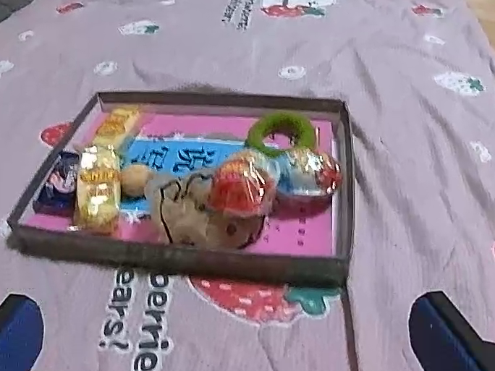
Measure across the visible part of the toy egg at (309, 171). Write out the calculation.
Real size ≈ 4.4 cm
Edge pixels: (308, 199), (311, 149)
Size in pixels = √((311 - 308)² + (199 - 149)²) = 50 px
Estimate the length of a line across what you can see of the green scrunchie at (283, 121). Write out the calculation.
Real size ≈ 7.3 cm
Edge pixels: (245, 141), (313, 127)
Size in pixels = √((313 - 245)² + (141 - 127)²) = 69 px
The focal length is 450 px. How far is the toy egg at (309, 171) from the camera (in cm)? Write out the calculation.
Depth = focal length · real size / size in pixels = 450 · 4.4 / 50 = 39.6 cm
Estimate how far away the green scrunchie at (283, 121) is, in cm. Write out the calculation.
Depth = focal length · real size / size in pixels = 450 · 7.3 / 69 = 47.6 cm
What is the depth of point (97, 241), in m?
0.36
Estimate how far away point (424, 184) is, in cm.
41.1
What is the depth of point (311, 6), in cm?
79.9
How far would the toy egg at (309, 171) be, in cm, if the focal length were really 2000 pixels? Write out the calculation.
Depth = focal length · real size / size in pixels = 2000 · 4.4 / 50 = 176.0 cm
